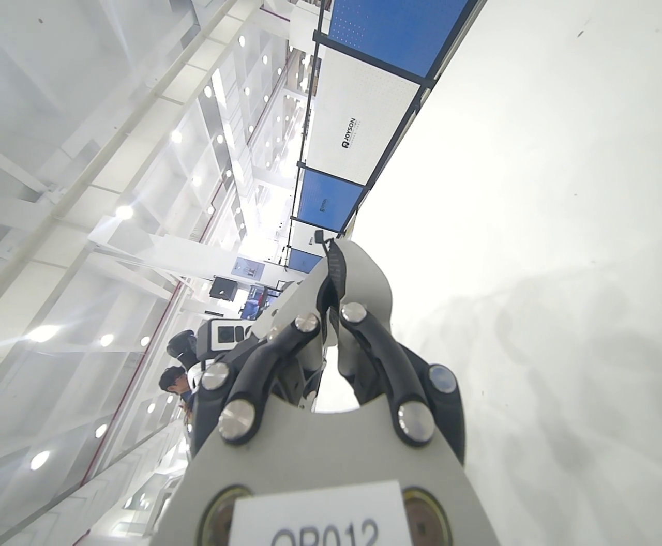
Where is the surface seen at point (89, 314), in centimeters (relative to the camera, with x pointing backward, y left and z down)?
(-515.7, 553.7, 115.8)

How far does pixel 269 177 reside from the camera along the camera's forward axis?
282.79 inches

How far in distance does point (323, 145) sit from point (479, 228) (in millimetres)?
2940

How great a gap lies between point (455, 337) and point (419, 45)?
8.213ft

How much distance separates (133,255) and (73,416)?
3779 millimetres

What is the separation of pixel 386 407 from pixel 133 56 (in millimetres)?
7979

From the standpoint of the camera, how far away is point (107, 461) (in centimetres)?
580.1

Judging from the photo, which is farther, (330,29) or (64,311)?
(64,311)

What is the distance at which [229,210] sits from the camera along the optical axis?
718.1 cm

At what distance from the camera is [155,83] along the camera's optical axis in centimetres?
561.6

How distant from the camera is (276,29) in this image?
656.6cm

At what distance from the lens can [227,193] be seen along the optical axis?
7168 mm

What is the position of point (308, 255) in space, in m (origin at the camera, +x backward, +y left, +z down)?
(-5.188, 0.552, -0.180)

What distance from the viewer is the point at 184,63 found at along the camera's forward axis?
5.817m

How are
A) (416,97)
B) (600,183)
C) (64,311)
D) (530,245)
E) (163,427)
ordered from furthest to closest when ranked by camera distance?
(163,427), (64,311), (416,97), (530,245), (600,183)

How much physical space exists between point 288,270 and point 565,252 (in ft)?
19.111

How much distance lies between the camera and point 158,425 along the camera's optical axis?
6.747 meters

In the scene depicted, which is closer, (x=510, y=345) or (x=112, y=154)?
(x=510, y=345)

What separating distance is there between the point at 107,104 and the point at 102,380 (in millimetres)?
6407

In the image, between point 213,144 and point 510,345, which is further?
point 213,144

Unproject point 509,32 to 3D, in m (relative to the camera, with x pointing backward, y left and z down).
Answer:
(-0.225, -0.170, -0.226)

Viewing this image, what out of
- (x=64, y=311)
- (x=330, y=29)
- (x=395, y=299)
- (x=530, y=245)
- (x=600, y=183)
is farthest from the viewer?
(x=64, y=311)

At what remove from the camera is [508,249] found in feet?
0.528
